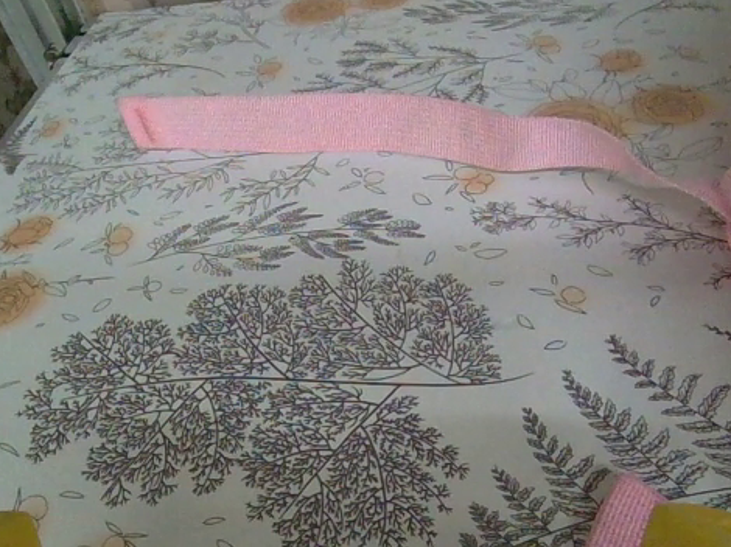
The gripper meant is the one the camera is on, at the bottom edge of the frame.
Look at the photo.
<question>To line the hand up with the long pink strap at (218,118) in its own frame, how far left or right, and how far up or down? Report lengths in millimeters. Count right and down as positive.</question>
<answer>(-51, -34)</answer>
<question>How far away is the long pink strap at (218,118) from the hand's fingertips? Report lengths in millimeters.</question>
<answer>215</answer>
